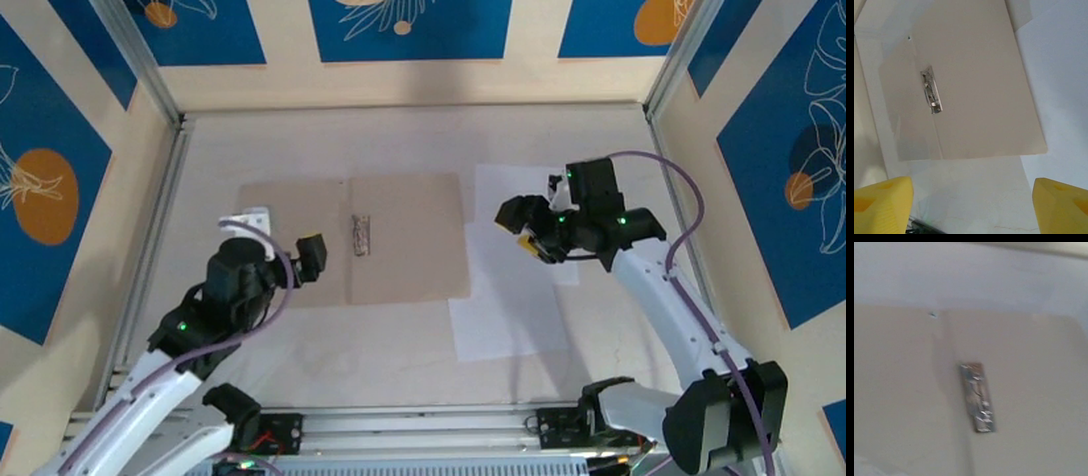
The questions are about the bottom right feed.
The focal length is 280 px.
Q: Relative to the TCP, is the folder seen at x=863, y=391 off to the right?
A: no
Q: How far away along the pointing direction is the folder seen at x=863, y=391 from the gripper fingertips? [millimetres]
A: approx. 206 mm
